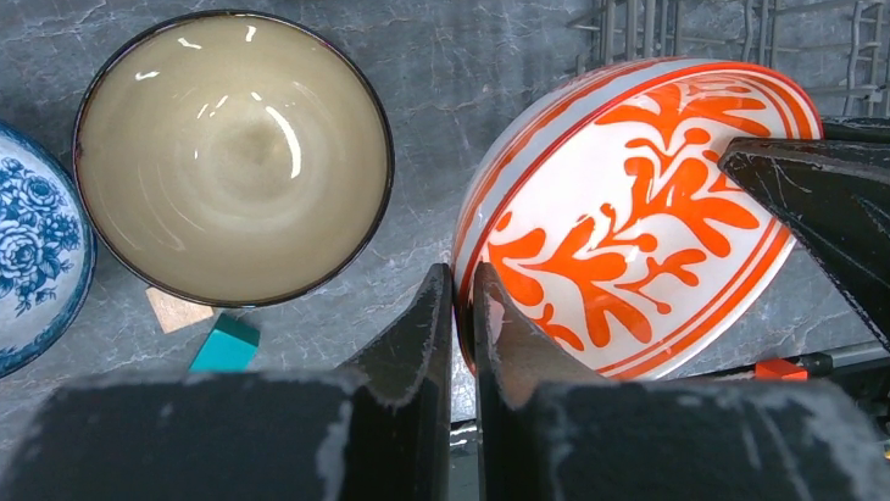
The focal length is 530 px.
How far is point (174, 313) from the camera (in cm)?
26.3
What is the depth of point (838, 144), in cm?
13.6
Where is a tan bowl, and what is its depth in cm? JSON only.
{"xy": [234, 156], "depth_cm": 27.5}
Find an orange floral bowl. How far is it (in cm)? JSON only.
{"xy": [635, 251], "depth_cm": 18.9}
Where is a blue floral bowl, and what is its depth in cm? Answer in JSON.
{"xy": [18, 233], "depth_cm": 25.2}
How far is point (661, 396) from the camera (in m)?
0.03
